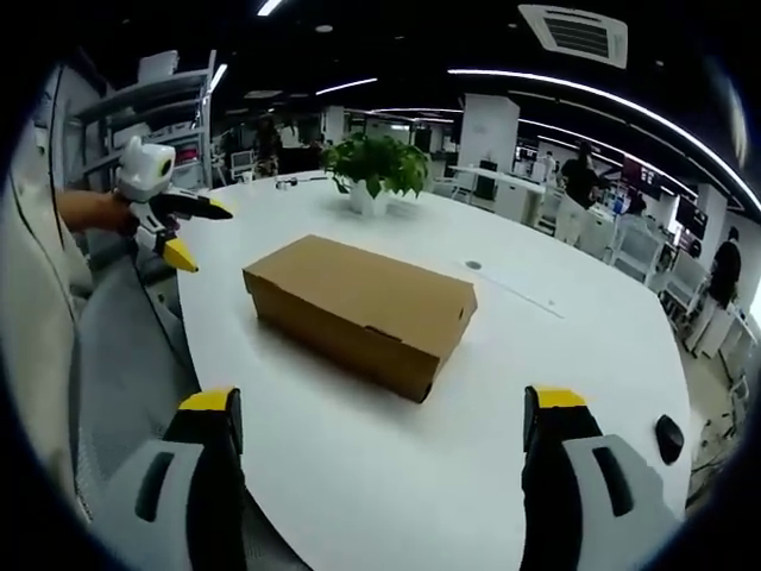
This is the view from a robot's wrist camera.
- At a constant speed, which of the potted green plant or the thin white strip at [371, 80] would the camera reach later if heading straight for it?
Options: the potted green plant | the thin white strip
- the thin white strip
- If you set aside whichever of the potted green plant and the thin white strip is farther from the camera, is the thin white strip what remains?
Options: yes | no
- no
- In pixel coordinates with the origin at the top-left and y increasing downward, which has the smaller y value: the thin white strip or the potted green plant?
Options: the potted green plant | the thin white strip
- the thin white strip
